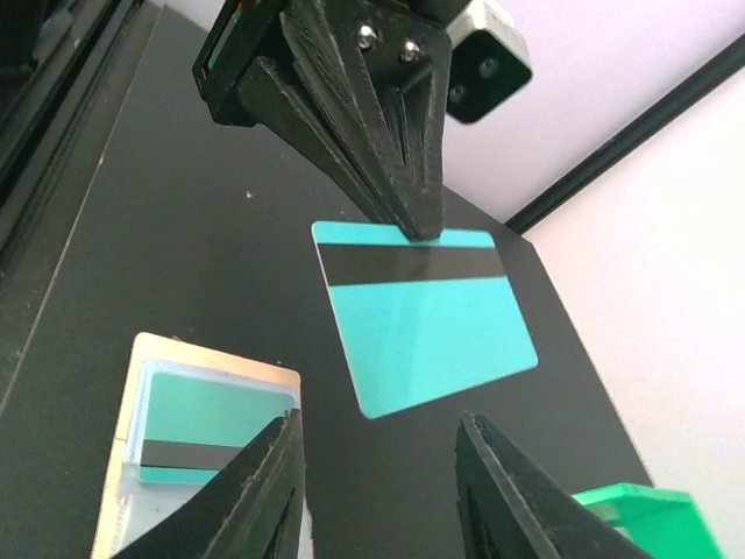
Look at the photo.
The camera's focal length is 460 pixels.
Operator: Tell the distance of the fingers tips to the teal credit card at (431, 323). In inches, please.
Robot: 1.9 inches
